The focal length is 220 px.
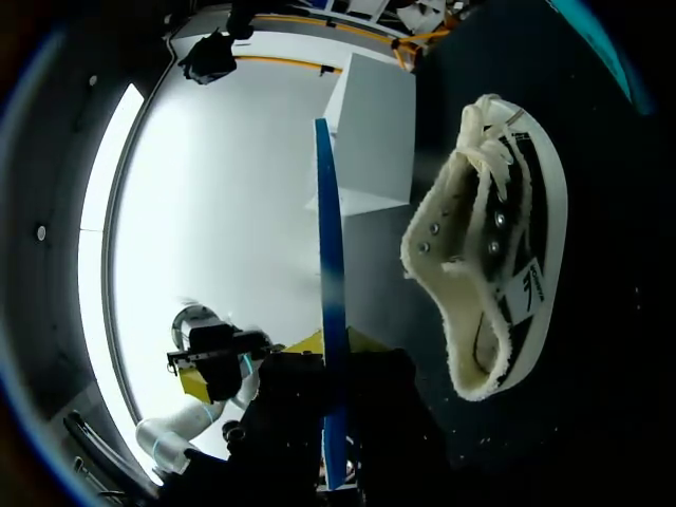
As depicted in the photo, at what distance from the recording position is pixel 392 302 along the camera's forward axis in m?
0.37

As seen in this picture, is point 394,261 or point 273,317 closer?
point 394,261

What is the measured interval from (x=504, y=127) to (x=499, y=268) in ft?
0.36

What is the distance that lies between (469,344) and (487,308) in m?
0.09

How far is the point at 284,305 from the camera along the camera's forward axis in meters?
1.54

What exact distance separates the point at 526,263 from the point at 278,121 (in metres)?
1.80

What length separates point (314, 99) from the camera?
1.52 metres

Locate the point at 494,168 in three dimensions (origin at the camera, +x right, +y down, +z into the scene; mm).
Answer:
(98, -51, 108)

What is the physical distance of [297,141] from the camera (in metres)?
1.52

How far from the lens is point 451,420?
174mm

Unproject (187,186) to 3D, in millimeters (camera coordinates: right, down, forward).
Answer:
(-1121, -477, 1334)

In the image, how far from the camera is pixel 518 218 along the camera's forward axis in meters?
0.10

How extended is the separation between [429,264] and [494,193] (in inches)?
3.02

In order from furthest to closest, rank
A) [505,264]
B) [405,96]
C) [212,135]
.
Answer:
[212,135]
[405,96]
[505,264]

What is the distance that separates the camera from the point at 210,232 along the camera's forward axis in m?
1.40

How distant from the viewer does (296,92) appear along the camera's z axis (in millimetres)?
1485

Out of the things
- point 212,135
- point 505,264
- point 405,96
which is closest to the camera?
point 505,264

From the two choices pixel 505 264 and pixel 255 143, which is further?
pixel 255 143

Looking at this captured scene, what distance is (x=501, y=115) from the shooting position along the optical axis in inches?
4.65

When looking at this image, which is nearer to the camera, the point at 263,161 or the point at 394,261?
the point at 394,261

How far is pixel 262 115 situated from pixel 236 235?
0.95 metres

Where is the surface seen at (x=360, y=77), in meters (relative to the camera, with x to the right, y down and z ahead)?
(0.040, -0.311, 0.312)

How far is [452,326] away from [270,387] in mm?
153
